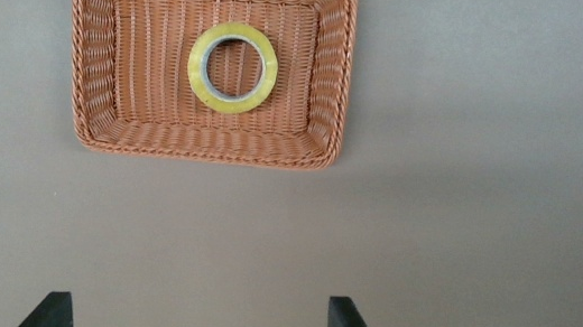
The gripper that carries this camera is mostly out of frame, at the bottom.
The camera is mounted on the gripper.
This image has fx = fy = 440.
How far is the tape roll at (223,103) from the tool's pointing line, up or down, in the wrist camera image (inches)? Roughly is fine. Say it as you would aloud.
up four inches
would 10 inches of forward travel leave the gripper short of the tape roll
yes
